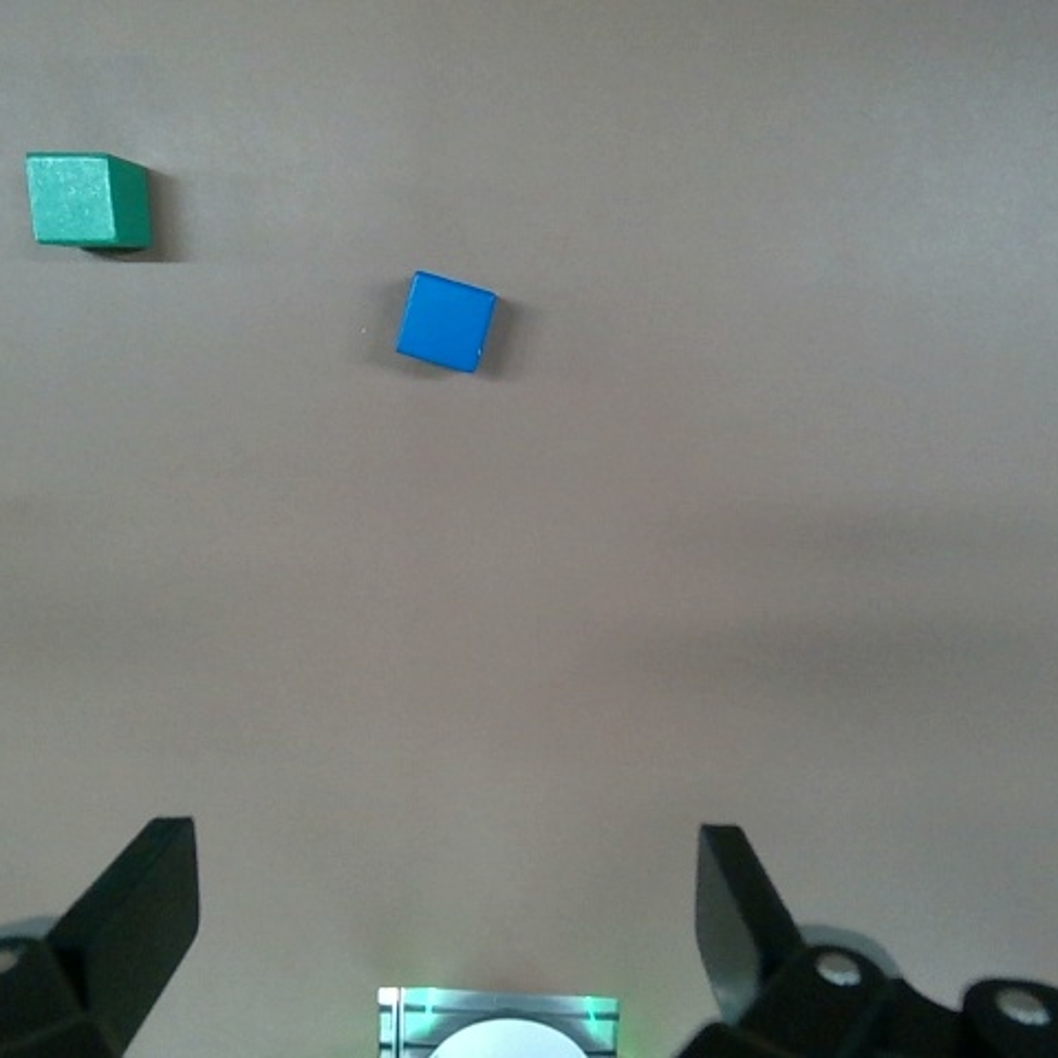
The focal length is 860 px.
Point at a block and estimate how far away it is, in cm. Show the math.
Pixel: (89, 197)
Endpoints: (89, 155), (89, 247)
Size in the image = 247 − 155 = 92 px
True size ≈ 5.1 cm
Distance = focal length × true size / size in the image = 860 × 5.1 / 92 = 47.7 cm
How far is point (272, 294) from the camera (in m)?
0.546
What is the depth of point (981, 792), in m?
0.636
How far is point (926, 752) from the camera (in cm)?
62.7
